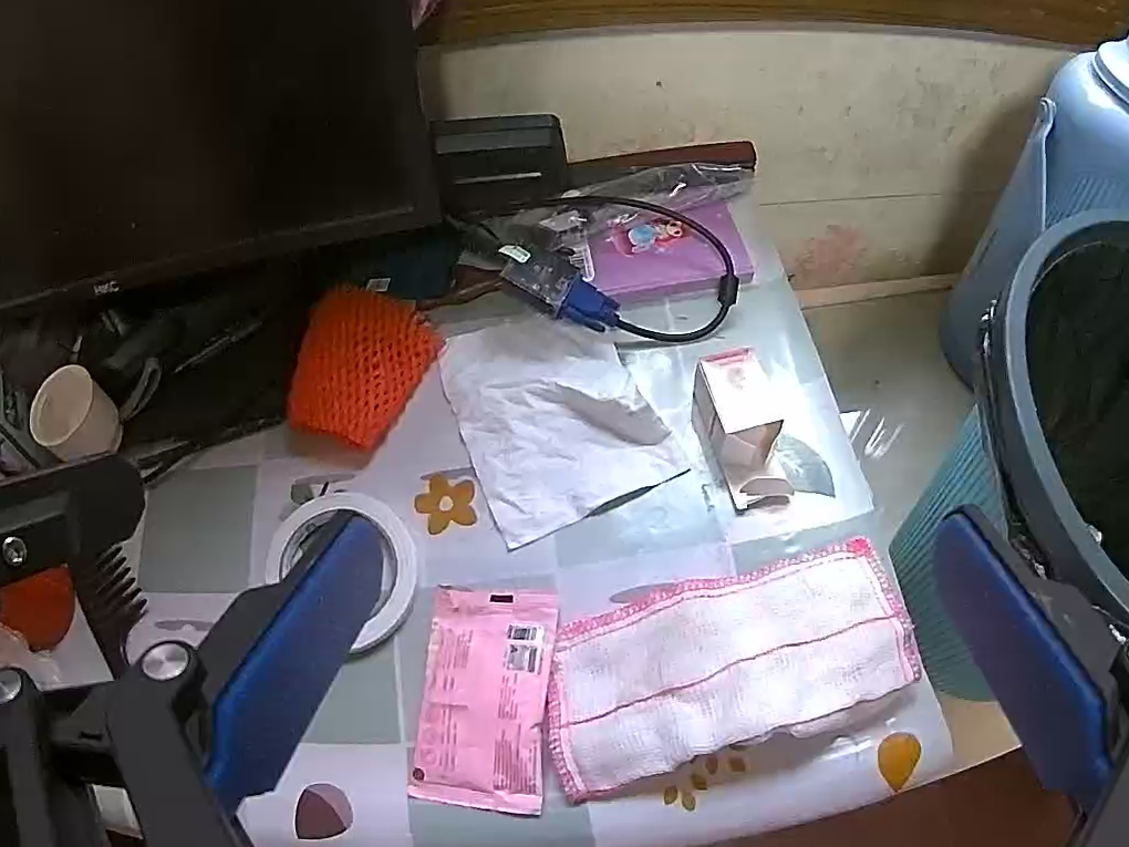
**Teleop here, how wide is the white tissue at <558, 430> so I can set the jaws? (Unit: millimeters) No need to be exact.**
116 millimetres

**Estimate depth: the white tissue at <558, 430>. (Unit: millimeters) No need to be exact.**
435 millimetres

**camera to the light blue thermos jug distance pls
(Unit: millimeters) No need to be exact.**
379 millimetres

